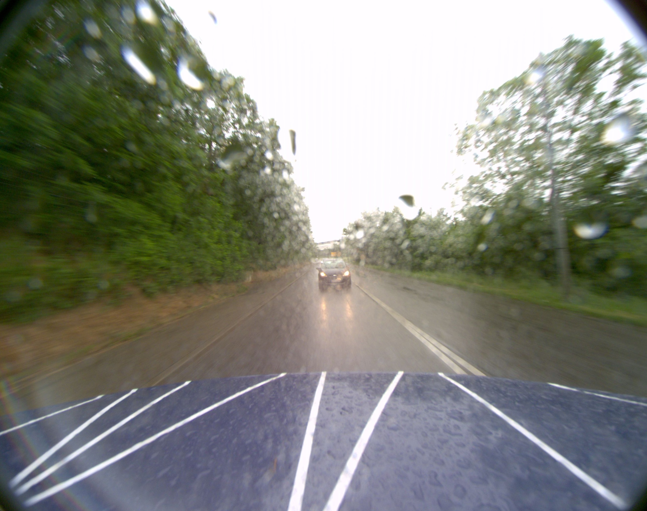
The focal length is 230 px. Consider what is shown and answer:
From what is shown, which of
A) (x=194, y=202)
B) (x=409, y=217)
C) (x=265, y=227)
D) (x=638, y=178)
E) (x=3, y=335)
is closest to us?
(x=3, y=335)

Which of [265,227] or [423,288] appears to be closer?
[423,288]

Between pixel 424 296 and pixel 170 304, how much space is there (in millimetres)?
8852

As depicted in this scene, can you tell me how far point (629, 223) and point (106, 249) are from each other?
15.8 m

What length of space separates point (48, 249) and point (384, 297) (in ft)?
32.2

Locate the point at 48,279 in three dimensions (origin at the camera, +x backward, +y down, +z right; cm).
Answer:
(-411, 39, -500)

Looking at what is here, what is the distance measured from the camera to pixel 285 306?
794 cm

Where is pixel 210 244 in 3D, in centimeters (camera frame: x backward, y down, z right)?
(-935, -57, -471)

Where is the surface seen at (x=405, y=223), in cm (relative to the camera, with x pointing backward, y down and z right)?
(-2196, -332, 786)

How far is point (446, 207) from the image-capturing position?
21023 mm

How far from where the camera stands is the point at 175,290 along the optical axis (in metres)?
7.37

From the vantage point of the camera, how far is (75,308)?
4.51m

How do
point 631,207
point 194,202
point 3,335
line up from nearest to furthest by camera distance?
point 3,335
point 631,207
point 194,202

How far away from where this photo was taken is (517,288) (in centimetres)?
924

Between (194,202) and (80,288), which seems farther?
(194,202)

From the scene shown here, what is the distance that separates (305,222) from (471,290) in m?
30.0

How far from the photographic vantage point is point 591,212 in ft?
23.1

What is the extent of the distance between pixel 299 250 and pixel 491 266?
34.4 m

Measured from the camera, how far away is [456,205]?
31.9 feet

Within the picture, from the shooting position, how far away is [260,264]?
17531 mm

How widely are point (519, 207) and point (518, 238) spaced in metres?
2.84

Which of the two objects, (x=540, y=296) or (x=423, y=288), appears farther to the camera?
(x=423, y=288)

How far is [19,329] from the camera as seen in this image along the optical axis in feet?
12.0
